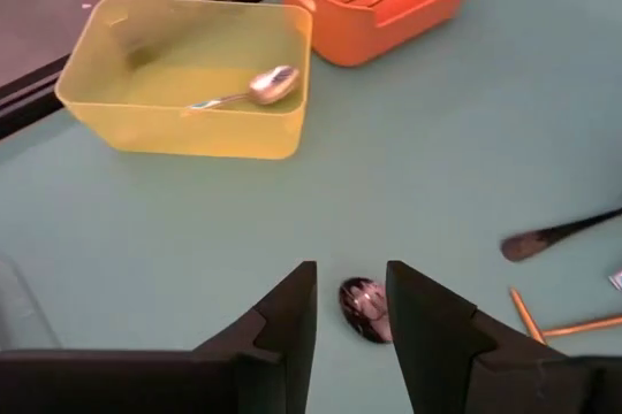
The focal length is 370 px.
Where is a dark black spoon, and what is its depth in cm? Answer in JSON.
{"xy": [364, 311], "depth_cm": 25.2}
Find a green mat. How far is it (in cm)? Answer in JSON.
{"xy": [463, 150], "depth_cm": 33.8}
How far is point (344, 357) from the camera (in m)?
0.255
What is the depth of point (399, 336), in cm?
9.2
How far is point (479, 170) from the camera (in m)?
0.329
